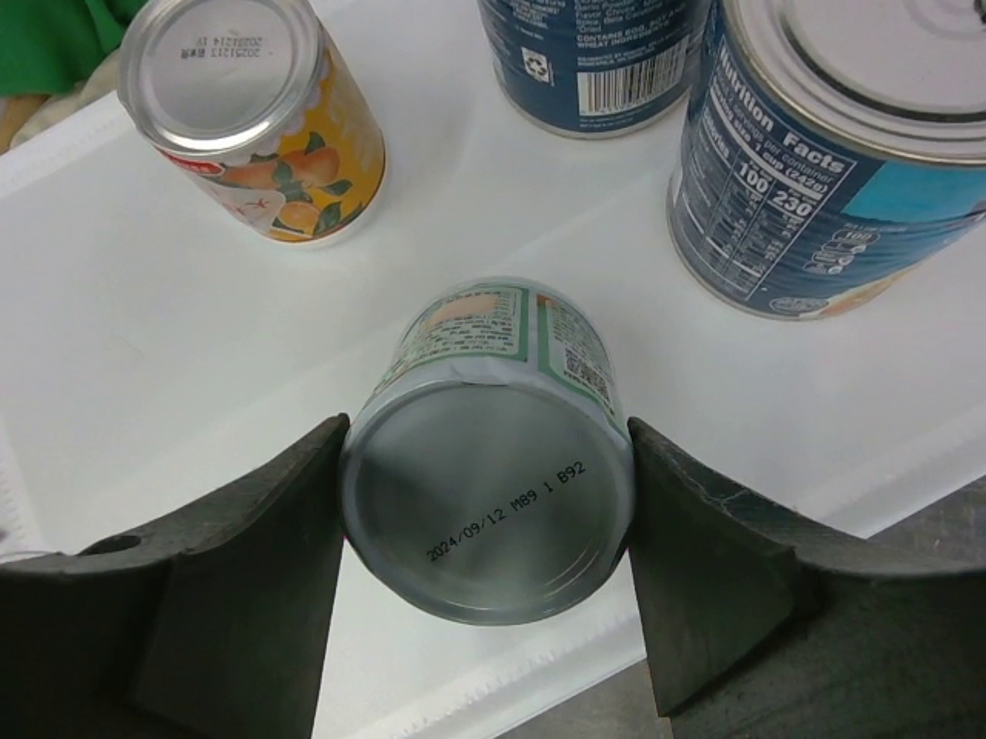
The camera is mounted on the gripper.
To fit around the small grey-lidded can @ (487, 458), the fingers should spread 5.8 cm.
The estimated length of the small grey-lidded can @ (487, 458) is 8.1 cm.
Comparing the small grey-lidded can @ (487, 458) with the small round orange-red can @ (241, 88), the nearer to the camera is the small grey-lidded can.
